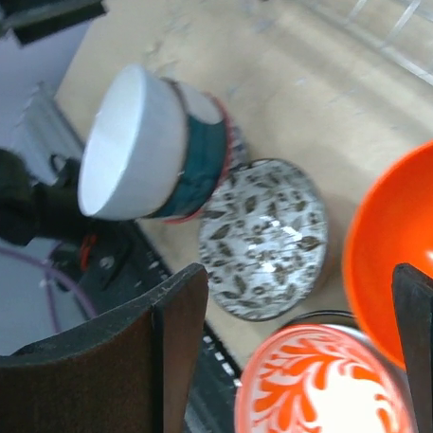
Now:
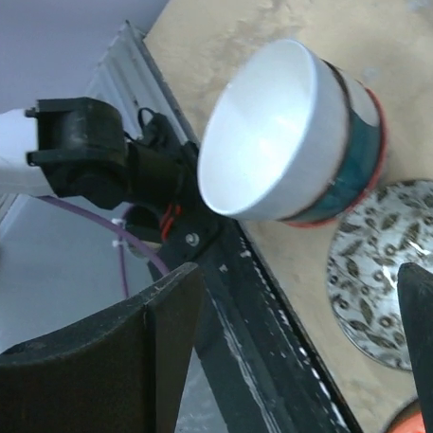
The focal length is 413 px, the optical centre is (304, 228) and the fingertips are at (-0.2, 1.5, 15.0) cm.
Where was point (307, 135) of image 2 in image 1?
[139, 132]
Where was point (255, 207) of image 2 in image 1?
[117, 201]
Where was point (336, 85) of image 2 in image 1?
[172, 94]
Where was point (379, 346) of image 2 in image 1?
[246, 307]
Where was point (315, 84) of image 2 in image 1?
[144, 93]
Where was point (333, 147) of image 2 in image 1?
[173, 144]
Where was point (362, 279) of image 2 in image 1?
[235, 258]
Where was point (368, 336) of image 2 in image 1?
[238, 302]
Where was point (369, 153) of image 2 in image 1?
[214, 147]
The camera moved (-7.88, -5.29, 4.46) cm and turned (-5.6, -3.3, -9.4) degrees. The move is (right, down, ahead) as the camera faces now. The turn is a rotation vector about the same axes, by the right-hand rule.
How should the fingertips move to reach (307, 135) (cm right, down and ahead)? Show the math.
Match in image 1: (139, 132)
Lens distortion: small
With the camera's turn undone = (139, 132) rotated by (5.6, 3.3, 9.4) degrees = (183, 67)
Parallax in x = 183 - 307 = -124 px
Pixels from centre = 183 - 304 = -121 px
Depth = (focal length * move right - pixels from centre * move ahead) / parallax = (413 * (-7.88) - (-121) * 4.46) / (-124) = (-3254.44 - (-539.66)) / (-124) = -2714.78 / (-124) = 21.9 cm
Right of the camera = (x - centre x) * depth / focal length = (307 - 304) * 21.9 / 413 = 0.2 cm
Down from the camera = (y - centre y) * depth / focal length = (135 - 228) * 21.9 / 413 = -4.9 cm
From the fingertips = (right, down, depth) - fingertips = (0.2, -4.9, 21.9) - (-0.2, 1.5, 15.0) = (0.4, -6.4, 6.9) cm
Would the fingertips close on that exact spot? no
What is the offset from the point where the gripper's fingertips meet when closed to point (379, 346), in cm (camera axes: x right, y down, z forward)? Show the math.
Match in image 1: (246, 307)
Lens distortion: small
With the camera's turn undone = (246, 307) rotated by (5.6, 3.3, 9.4) degrees = (262, 257)
Parallax in x = 262 - 379 = -117 px
Pixels from centre = 262 - 304 = -42 px
Depth = (focal length * move right - pixels from centre * move ahead) / parallax = (413 * (-7.88) - (-42) * 4.46) / (-117) = (-3254.44 - (-187.32)) / (-117) = -3067.12 / (-117) = 26.2 cm
Right of the camera = (x - centre x) * depth / focal length = (379 - 304) * 26.2 / 413 = 4.8 cm
Down from the camera = (y - centre y) * depth / focal length = (346 - 228) * 26.2 / 413 = 7.5 cm
From the fingertips = (right, down, depth) - fingertips = (4.8, 7.5, 26.2) - (-0.2, 1.5, 15.0) = (5.0, 6.0, 11.2) cm
Would the fingertips close on that exact spot? no
